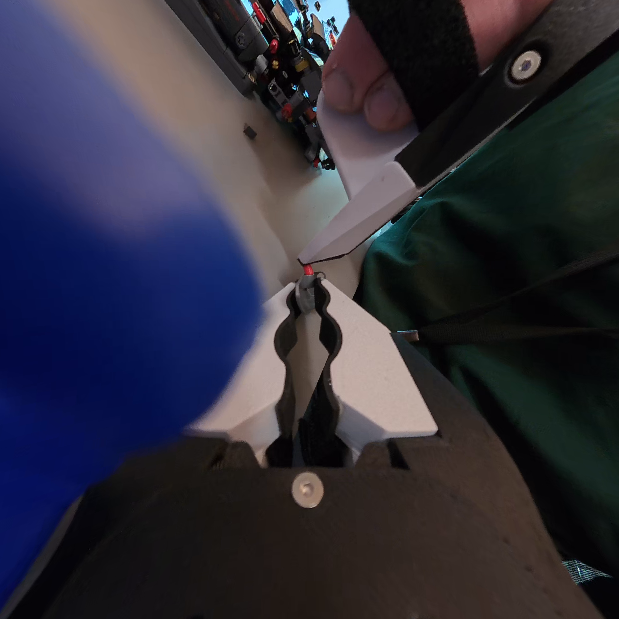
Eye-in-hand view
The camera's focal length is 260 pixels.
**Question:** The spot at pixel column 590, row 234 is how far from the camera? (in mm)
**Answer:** Maybe 160 millimeters.

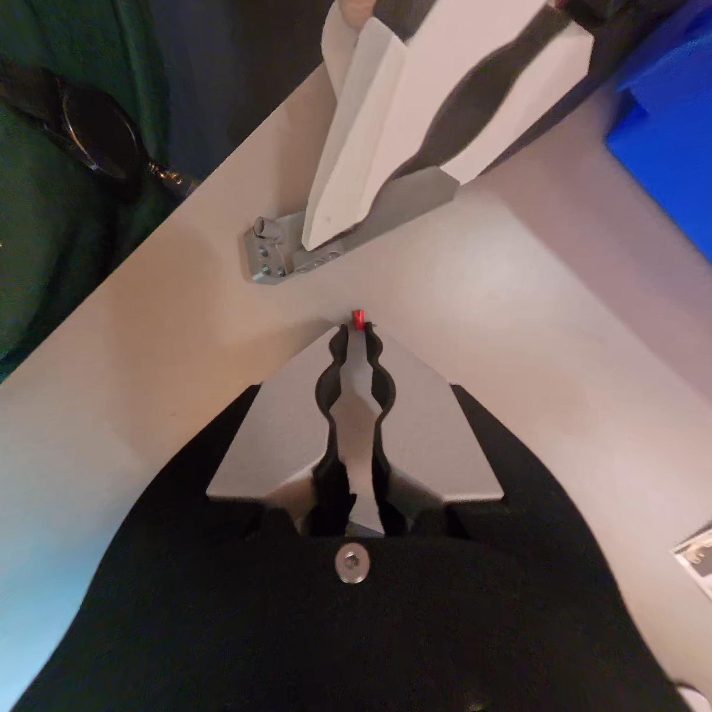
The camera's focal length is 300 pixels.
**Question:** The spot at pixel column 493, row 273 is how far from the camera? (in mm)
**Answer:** Maybe 149 millimeters.

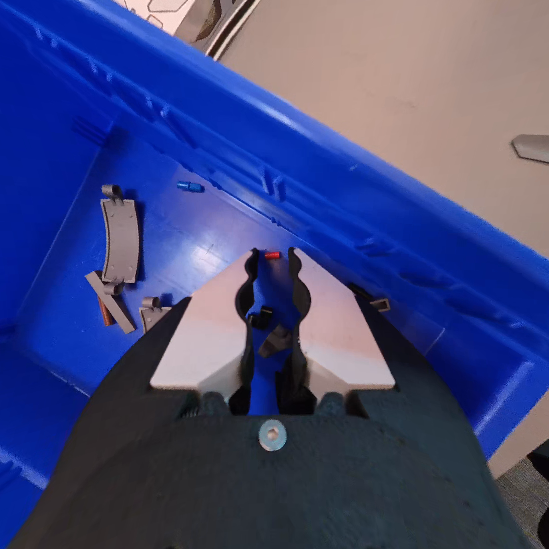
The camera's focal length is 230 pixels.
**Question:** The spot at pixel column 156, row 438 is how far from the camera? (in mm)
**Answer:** Maybe 49 millimeters.

